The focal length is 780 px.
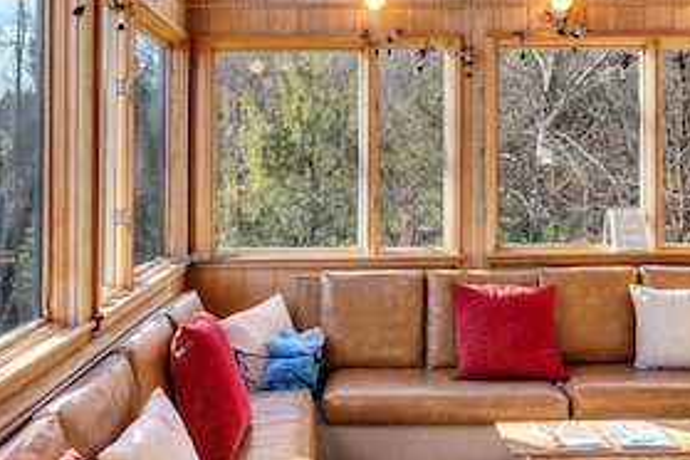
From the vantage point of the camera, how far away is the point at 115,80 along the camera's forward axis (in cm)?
335

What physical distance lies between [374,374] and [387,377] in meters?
0.08

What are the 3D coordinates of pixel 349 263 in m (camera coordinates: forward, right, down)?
(4.78, 0.03, 0.19)

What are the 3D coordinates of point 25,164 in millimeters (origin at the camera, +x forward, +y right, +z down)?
(2612, -1065, -223)

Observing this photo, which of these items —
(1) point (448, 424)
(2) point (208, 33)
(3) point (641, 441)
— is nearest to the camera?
(3) point (641, 441)

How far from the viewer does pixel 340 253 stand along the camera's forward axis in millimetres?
4843

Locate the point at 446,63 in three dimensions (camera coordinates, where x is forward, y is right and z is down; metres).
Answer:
(4.74, 0.62, -1.03)

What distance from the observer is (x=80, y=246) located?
2.85 metres

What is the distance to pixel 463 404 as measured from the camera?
3647 millimetres

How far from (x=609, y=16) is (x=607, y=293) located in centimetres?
170

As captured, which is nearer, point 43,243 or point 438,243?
point 43,243

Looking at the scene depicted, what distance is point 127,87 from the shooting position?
343 centimetres

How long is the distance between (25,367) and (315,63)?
2.92 metres

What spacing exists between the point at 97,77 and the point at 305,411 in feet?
5.30

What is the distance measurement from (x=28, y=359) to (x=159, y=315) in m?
0.94

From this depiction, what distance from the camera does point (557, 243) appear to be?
4.84m

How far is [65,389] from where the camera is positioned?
7.93 ft

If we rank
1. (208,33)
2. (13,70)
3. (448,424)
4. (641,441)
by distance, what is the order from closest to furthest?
(13,70), (641,441), (448,424), (208,33)

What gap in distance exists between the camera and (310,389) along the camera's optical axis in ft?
12.6

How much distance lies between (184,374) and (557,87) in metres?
3.06

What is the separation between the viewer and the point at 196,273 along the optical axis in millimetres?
4724

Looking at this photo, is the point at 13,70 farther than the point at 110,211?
No
